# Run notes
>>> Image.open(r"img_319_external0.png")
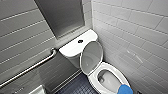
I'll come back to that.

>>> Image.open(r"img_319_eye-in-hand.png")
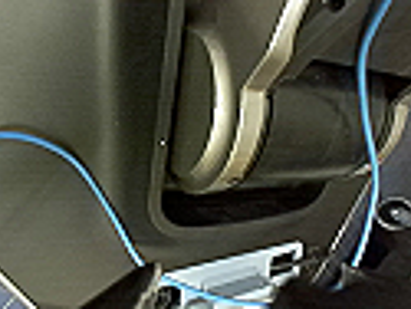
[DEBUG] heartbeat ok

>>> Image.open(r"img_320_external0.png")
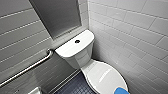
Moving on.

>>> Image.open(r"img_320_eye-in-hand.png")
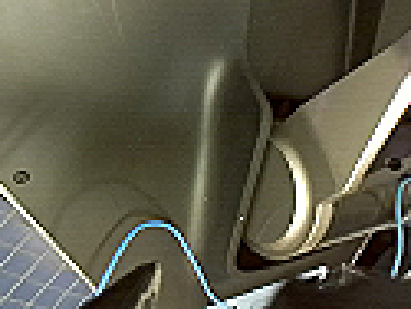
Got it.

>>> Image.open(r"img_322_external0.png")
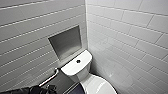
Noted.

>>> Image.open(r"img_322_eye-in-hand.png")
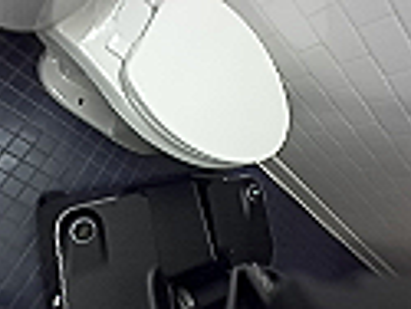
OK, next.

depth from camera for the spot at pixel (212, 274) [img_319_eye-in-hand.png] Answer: approximately 11.6 in
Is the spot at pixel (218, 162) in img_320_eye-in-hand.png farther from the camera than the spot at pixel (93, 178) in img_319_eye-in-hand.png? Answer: yes
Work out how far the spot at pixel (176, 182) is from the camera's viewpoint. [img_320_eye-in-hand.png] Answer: approximately 10.3 in
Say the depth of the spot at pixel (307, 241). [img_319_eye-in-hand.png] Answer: approximately 14.6 in
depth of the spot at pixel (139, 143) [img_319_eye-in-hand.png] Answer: approximately 8.4 in
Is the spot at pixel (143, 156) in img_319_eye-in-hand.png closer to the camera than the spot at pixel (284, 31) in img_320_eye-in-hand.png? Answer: yes
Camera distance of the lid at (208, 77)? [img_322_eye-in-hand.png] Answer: approximately 25.3 in
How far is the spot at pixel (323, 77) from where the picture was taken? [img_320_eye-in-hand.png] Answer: approximately 14.4 in
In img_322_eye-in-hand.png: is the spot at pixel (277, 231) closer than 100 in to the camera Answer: yes
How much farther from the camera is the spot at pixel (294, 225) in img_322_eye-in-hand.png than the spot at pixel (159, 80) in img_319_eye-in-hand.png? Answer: 51.4 in
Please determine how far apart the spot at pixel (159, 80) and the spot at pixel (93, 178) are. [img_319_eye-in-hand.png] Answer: approximately 3.5 in
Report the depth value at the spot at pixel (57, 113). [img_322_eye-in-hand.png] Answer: approximately 34.7 in
